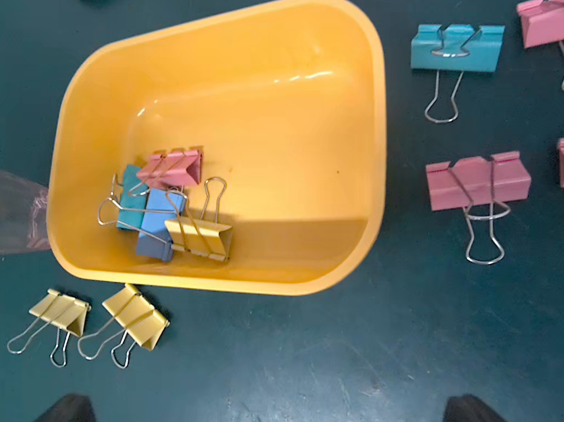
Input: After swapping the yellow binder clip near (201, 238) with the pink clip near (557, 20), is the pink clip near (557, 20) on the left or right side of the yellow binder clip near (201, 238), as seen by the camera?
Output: Left.
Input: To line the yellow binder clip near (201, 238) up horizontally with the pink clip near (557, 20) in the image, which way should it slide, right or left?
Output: Right.
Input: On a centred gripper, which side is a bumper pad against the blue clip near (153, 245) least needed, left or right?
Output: Right.
